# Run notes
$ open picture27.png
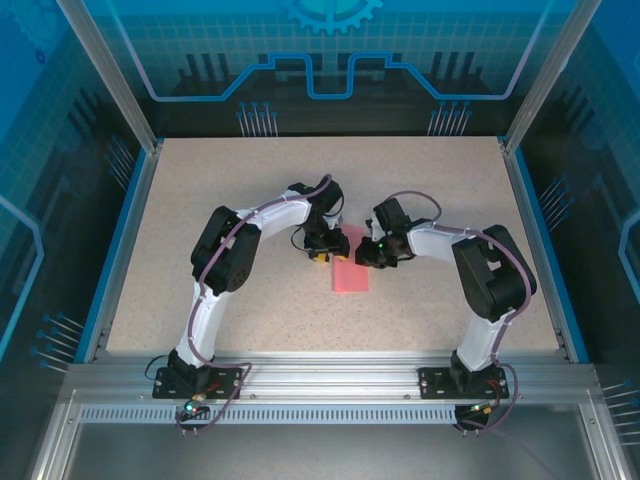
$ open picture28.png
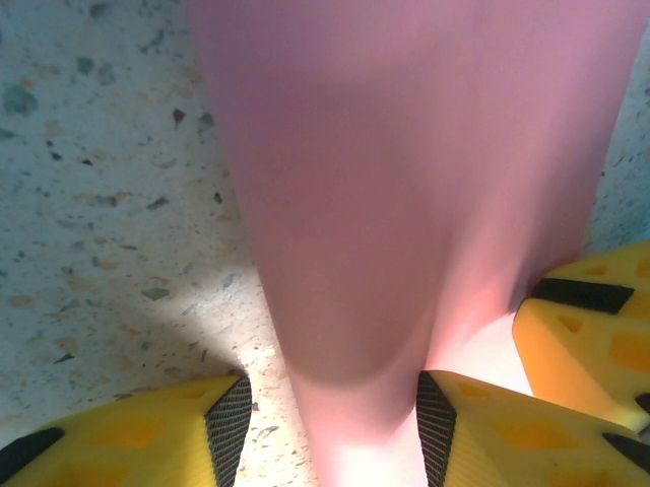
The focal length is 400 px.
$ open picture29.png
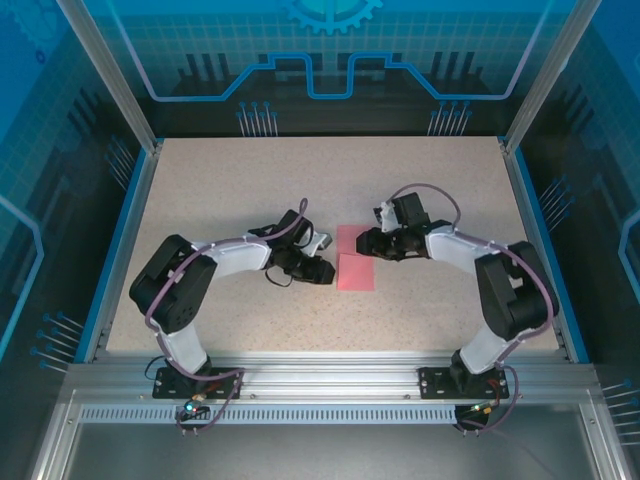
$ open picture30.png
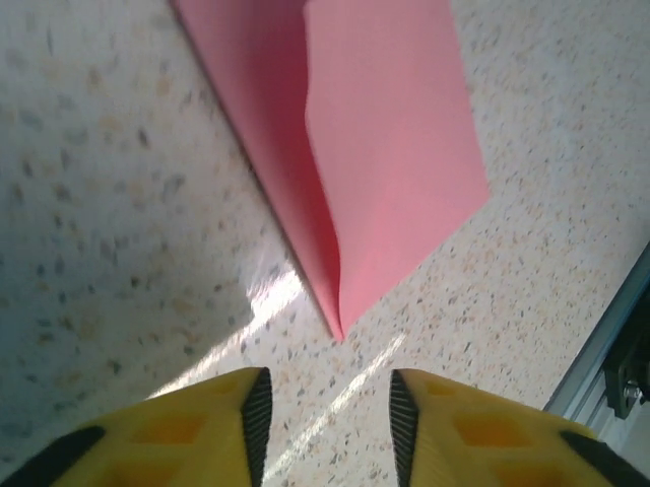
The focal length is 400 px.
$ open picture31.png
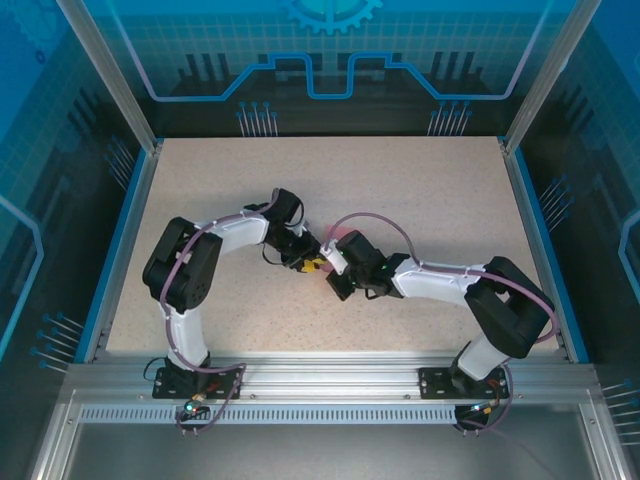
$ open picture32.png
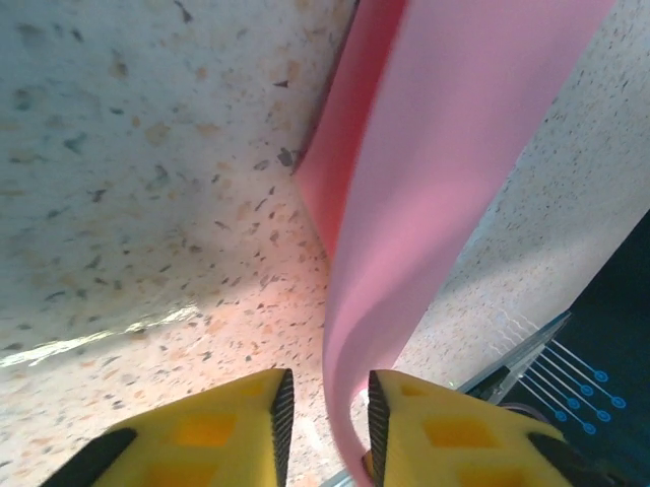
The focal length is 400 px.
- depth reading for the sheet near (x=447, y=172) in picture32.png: 13 cm.
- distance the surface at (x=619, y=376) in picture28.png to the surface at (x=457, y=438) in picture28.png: 4 cm.
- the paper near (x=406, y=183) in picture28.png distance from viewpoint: 7 cm.
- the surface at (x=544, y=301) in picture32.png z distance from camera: 42 cm.
